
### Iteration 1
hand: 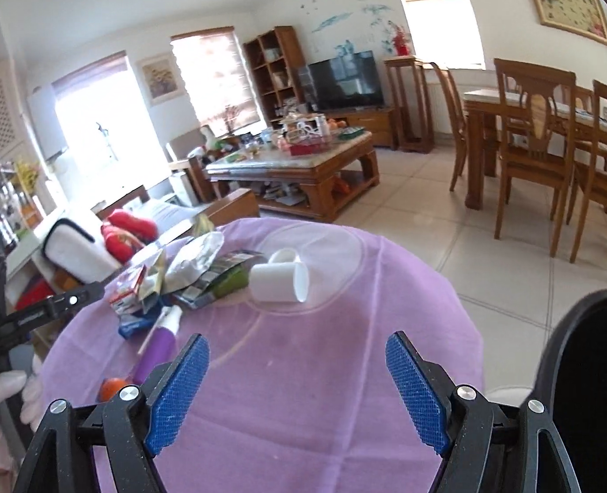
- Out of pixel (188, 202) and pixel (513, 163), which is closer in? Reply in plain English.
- Pixel (513, 163) is in front.

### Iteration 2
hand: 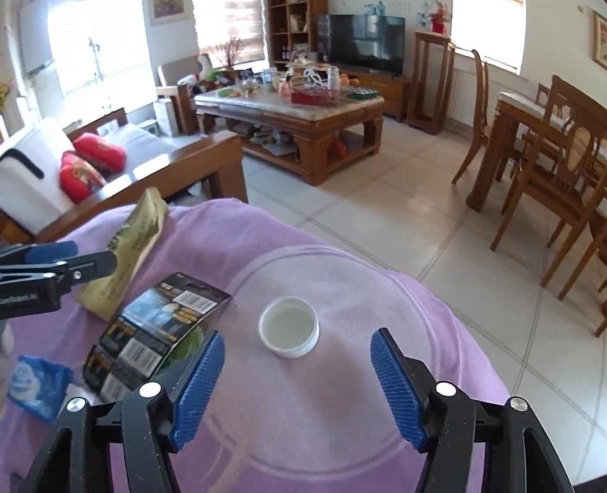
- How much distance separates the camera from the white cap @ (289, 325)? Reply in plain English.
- That's 170 mm.
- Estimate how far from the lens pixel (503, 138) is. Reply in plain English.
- The depth is 1168 mm.
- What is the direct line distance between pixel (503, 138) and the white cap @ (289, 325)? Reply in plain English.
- Around 1676 mm, point to point.

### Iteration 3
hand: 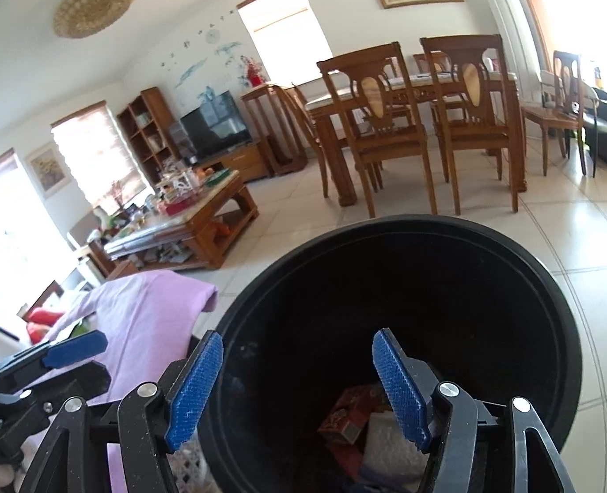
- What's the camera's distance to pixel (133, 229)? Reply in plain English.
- Roughly 2128 mm.
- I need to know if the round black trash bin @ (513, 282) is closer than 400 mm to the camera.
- Yes
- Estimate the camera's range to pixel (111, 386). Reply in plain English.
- It's about 212 mm away.
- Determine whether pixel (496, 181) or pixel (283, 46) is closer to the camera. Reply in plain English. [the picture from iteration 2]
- Pixel (496, 181), it seems.
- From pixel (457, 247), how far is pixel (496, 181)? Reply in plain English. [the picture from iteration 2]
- About 1131 mm, straight-line.
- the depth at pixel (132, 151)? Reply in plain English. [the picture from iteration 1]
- Its depth is about 2804 mm.
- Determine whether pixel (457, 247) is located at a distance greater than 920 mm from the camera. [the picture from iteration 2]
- Yes
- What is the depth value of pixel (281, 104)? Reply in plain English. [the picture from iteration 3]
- I'd estimate 2911 mm.
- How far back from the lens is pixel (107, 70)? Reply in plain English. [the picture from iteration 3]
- 2751 mm or so.
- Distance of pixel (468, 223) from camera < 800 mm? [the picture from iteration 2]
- No
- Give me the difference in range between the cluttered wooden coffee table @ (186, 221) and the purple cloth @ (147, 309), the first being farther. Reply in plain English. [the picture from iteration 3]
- Close to 1389 mm.
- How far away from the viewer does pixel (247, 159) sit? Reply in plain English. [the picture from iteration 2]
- Its depth is about 1950 mm.
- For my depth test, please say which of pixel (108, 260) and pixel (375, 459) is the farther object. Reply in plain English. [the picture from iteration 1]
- Pixel (108, 260).
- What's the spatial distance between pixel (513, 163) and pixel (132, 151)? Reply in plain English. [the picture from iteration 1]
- Estimated: 3742 mm.
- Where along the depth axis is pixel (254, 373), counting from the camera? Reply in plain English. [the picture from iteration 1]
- It's roughly 214 mm from the lens.
